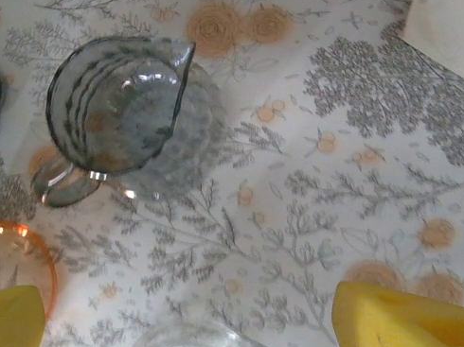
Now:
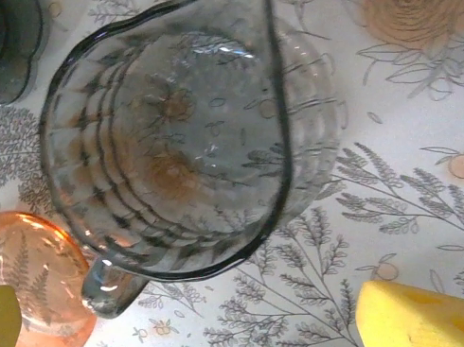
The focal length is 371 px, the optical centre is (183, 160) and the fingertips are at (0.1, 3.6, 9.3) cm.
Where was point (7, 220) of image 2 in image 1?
out of view
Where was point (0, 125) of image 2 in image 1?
out of view
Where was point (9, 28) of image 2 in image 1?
out of view
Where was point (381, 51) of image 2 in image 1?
[203, 61]
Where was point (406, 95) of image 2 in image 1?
[223, 80]
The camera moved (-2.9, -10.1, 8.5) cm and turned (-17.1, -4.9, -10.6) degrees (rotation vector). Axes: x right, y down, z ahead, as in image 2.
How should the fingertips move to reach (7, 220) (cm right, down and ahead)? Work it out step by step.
Match in image 1: out of view, so can't triangulate
Estimated depth ≈ 23.9 cm
Right of the camera ≈ -11.5 cm
Down from the camera ≈ 3.9 cm
Offset = (right, down, depth) - fingertips = (-11.5, 3.9, 23.9) - (0.1, 3.6, 9.3) = (-11.6, 0.3, 14.6) cm
Between the fingers? no
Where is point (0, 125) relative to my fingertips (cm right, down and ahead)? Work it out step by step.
Match in image 1: out of view, so can't triangulate
Estimated depth ≈ 23.6 cm
Right of the camera ≈ -11.8 cm
Down from the camera ≈ -2.3 cm
Offset = (right, down, depth) - fingertips = (-11.8, -2.3, 23.6) - (0.1, 3.6, 9.3) = (-11.9, -5.9, 14.3) cm
Between the fingers? no
